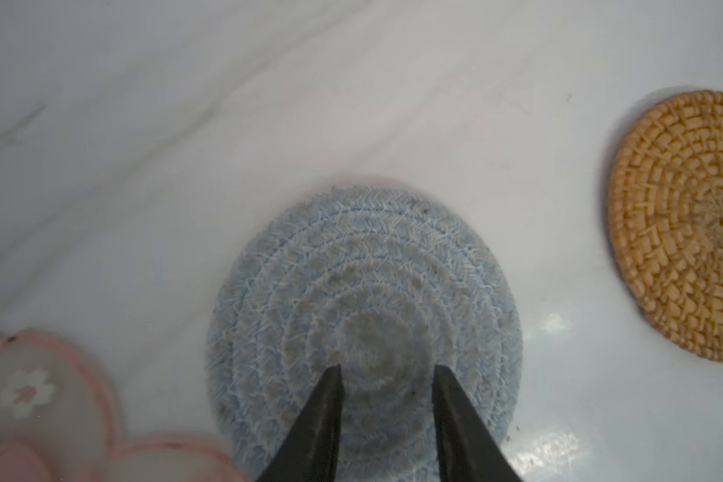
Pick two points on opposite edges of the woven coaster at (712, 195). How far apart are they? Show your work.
Physical span ≈ 10.6 cm
Edge pixels: (712, 92), (712, 359)
Span in pixels = 359 - 92 = 267 px
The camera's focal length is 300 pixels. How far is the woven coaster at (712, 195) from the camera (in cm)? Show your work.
Depth = focal length * physical span / span in pixels = 300 * 10.6 / 267 = 11.9 cm
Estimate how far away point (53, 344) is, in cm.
9.4
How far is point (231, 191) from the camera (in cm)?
10.6
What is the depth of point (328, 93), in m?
0.114
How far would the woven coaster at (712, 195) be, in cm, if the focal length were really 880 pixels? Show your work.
Depth = focal length * physical span / span in pixels = 880 * 10.6 / 267 = 34.9 cm
